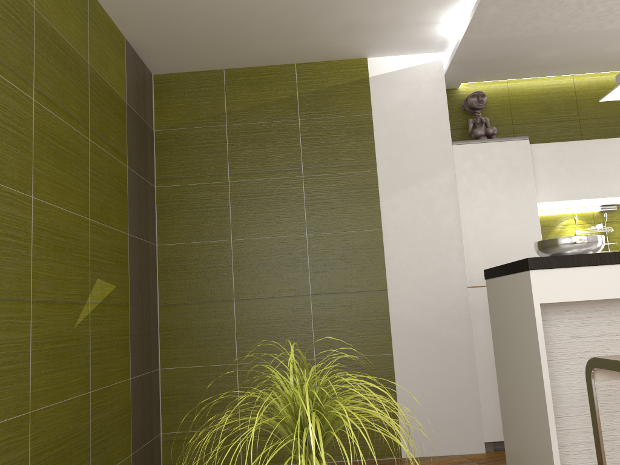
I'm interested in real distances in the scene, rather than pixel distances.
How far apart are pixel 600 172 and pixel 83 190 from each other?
3.40m

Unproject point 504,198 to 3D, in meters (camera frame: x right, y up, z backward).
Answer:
(1.33, 0.23, -3.69)

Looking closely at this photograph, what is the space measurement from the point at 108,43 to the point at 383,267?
219 cm

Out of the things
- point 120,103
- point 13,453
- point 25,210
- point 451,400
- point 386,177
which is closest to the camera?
point 13,453

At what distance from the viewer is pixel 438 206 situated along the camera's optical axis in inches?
146

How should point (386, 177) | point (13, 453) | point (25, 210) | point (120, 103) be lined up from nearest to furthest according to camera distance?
point (13, 453) < point (25, 210) < point (120, 103) < point (386, 177)

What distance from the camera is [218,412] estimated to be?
140 inches

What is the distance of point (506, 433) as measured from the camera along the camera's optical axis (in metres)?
2.75

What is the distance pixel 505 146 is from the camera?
3744mm

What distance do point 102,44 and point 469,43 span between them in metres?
2.31

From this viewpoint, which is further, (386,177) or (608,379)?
(386,177)

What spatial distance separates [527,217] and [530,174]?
0.99ft

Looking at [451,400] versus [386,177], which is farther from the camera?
[386,177]

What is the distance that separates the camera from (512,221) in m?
3.67

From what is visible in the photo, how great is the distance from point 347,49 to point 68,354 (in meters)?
2.63

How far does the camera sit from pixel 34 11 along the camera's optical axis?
7.51 ft

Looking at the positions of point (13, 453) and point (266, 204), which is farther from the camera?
point (266, 204)

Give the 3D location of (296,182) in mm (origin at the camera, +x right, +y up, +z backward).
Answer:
(-95, 349, -3754)

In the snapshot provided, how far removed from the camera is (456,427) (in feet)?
11.4

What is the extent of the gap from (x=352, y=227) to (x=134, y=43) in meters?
1.87

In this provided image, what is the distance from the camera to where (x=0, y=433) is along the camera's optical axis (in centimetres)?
185

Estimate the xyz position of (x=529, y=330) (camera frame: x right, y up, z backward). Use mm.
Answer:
(953, -425, -2332)

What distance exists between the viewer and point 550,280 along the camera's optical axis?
227 cm
